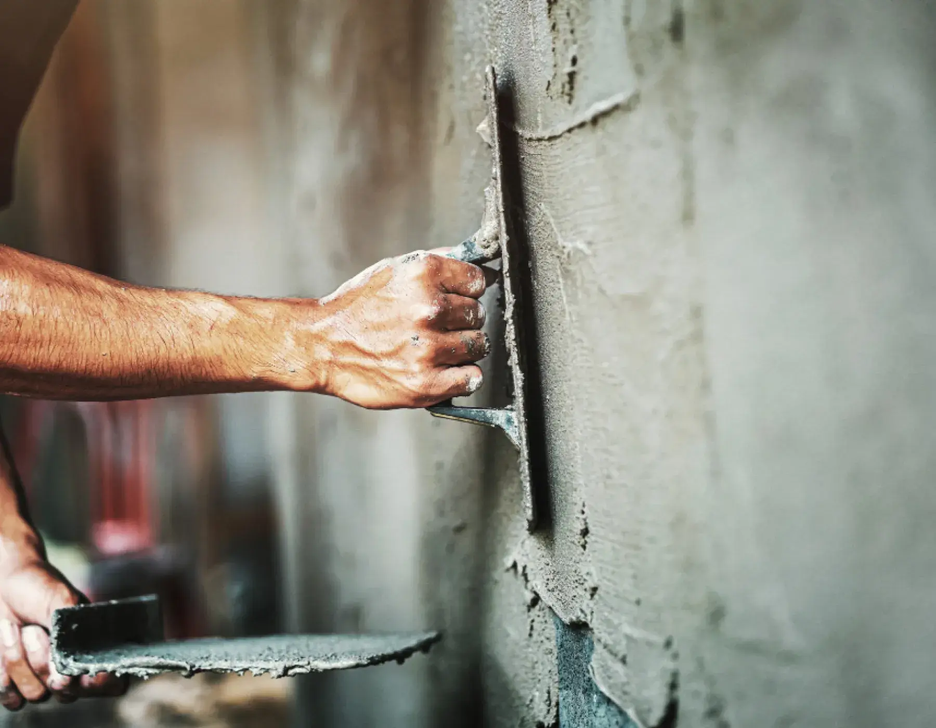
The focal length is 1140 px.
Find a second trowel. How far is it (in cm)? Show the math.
Location: (511, 286)
Edges: (489, 65), (530, 530)
Size in the image = √((530 − 489)² + (530 − 65)²) = 467 px
True size ≈ 29.5 cm
Distance from the camera = focal length × true size / size in the image = 1140 × 29.5 / 467 = 72.0 cm
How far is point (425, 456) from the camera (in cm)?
102.2
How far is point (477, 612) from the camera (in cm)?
97.7
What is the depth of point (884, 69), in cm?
55.1
